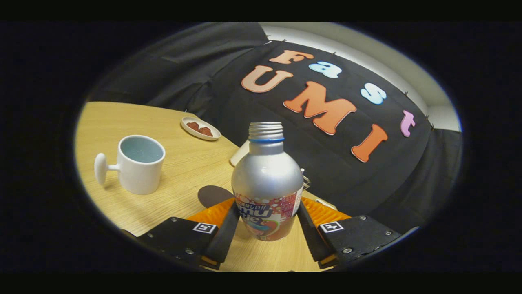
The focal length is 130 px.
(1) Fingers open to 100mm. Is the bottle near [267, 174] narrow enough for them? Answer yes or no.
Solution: yes
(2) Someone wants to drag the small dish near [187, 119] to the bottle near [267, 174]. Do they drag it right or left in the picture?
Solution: right
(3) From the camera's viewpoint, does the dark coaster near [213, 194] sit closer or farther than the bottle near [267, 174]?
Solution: farther
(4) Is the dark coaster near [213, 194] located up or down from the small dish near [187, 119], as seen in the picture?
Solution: down
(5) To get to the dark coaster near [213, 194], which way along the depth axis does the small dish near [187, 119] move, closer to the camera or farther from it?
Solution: closer
